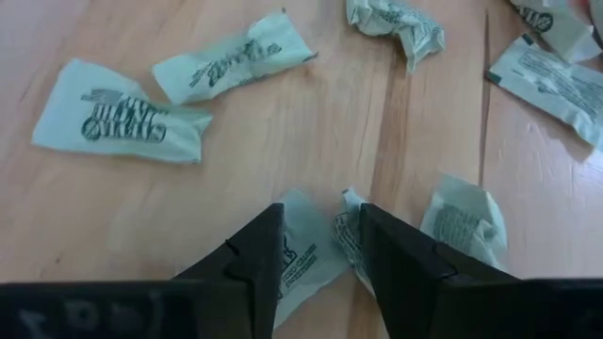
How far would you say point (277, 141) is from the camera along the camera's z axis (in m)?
0.120

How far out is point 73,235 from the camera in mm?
103

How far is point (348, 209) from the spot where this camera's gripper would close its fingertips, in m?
0.009

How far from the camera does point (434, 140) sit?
0.127 m

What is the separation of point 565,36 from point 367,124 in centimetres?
10.4

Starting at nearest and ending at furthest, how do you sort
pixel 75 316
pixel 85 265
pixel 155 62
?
pixel 75 316
pixel 85 265
pixel 155 62

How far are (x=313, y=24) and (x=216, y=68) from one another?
0.163ft

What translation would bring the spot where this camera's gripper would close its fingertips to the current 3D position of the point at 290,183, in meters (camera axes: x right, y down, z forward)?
(-0.014, -0.013, 0.007)

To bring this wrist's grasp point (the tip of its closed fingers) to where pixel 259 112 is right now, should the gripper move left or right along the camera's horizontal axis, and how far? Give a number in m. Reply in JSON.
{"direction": "left", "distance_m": 0.027}

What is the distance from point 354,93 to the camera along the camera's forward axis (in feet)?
0.426

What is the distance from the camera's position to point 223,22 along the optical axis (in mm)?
134

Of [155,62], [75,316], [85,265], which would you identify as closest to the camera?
[75,316]

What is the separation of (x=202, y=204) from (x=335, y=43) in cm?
9.0

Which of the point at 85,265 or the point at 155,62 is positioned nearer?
the point at 85,265

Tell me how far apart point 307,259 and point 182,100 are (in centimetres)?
7.5

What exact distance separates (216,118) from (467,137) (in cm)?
10.4

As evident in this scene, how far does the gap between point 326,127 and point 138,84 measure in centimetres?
7.4

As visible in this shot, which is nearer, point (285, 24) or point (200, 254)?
point (200, 254)

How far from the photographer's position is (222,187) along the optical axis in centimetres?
11.3

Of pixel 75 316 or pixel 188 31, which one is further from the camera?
pixel 188 31

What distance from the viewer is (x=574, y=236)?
120 mm

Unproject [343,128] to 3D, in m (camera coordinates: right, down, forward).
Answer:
(0.018, -0.016, 0.125)

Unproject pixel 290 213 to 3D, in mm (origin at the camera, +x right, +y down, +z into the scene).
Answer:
(-3, 16, 111)

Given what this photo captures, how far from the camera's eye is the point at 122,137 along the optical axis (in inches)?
4.21

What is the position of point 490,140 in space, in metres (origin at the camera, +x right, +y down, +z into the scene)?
(0.081, -0.012, 0.129)

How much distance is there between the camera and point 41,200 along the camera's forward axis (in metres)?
0.105

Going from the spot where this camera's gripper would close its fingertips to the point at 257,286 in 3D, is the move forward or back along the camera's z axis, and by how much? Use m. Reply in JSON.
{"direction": "back", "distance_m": 0.044}
